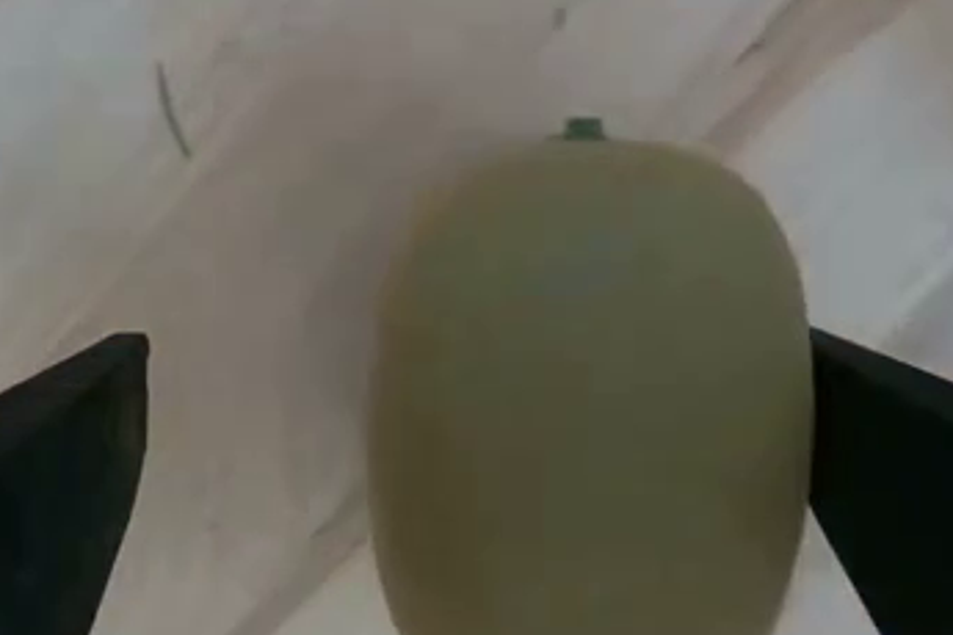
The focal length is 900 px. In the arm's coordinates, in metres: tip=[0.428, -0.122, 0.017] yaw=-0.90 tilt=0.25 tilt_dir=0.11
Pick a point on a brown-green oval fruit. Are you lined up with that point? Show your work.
Brown-green oval fruit: at (592, 421)
Where the gripper would land: (457, 361)
Offset right in the picture ≈ 0.009 m
Offset up in the picture ≈ 0.000 m
Picture right, in the arm's axes = (cos(yaw), sin(yaw)) = (cos(-0.90), sin(-0.90)) = (0.622, -0.783)
Picture up, in the arm's axes = (-sin(yaw), cos(yaw)) = (0.783, 0.622)
Move = offset right * picture right + offset up * picture up = 0.009 * (0.622, -0.783) + 0.000 * (0.783, 0.622) = (0.006, -0.007) m
New position = tip + move = (0.428, -0.122) + (0.006, -0.007) = (0.434, -0.129) m
Distance to move = sqrt(0.006^2 + (-0.007)^2) = 0.009 m
Lined up (within 0.02 m)? 0.009 < 0.02, so yes
